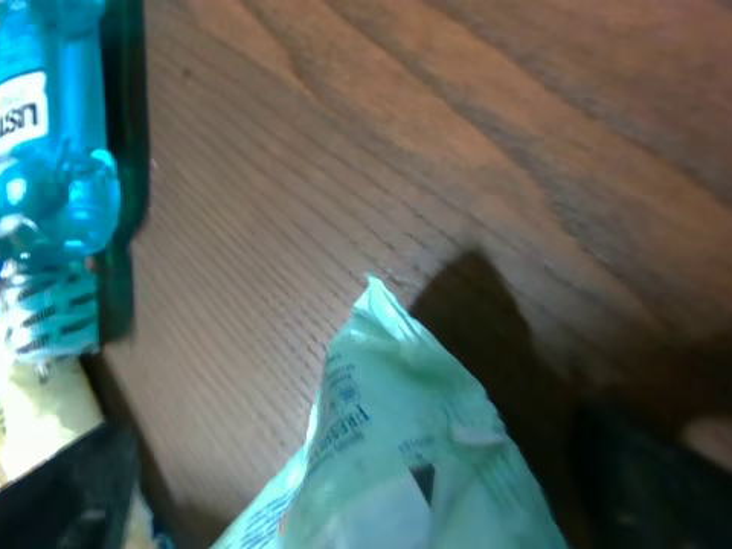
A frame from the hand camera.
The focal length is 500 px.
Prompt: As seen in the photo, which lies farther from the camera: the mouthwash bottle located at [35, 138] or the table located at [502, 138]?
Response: It would be the mouthwash bottle.

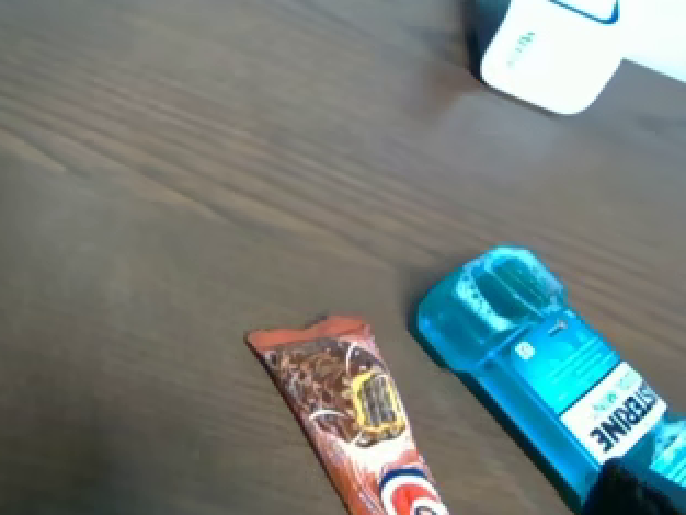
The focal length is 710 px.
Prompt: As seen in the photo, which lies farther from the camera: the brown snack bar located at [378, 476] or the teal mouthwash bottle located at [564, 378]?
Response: It would be the teal mouthwash bottle.

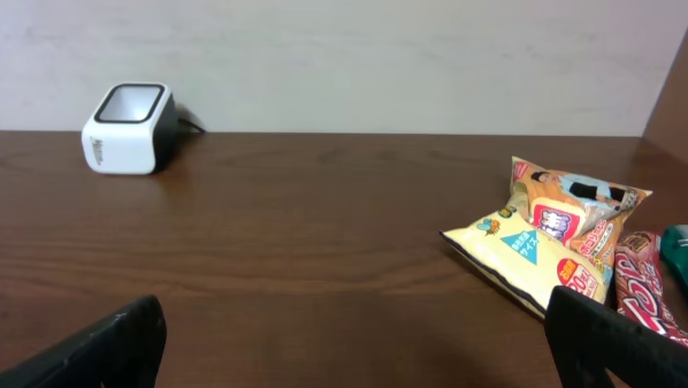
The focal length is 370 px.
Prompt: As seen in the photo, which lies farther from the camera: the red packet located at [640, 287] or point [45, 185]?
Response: It would be point [45, 185].

